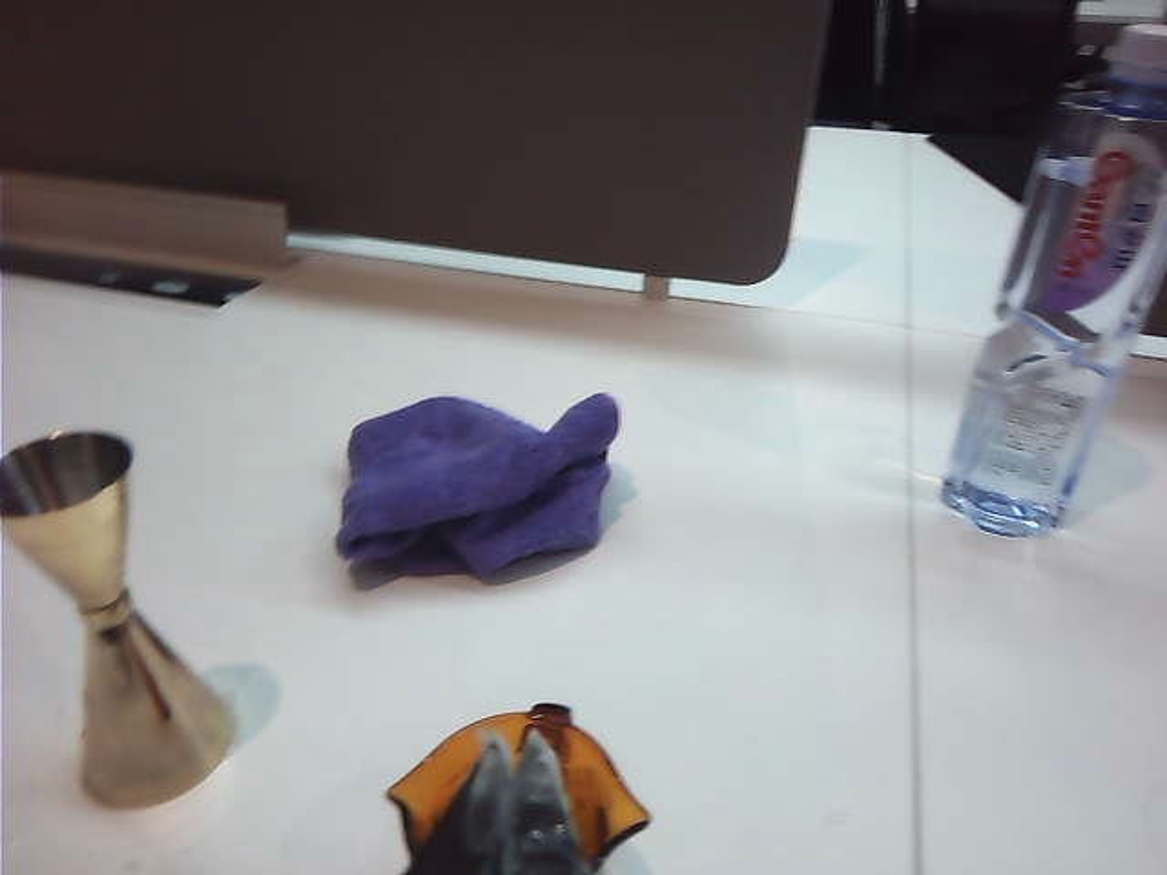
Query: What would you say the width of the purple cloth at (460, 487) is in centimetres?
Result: 12.3
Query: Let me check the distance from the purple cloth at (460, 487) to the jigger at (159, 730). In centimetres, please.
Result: 15.0
